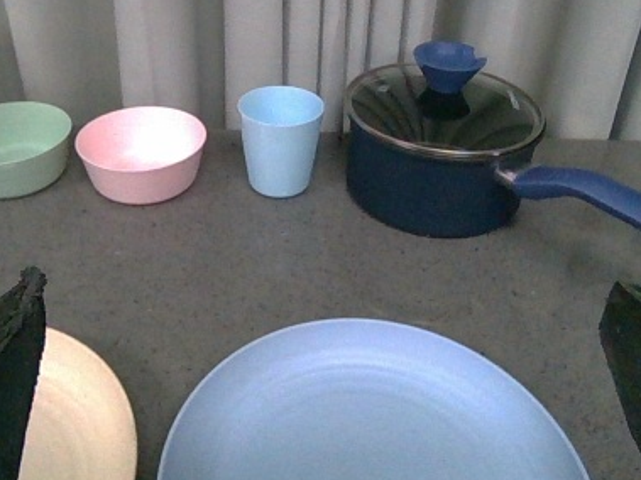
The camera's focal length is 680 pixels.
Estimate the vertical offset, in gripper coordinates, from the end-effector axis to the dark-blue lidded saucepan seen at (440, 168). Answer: down 205 mm
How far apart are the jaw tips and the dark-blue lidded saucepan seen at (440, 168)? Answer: 443 mm
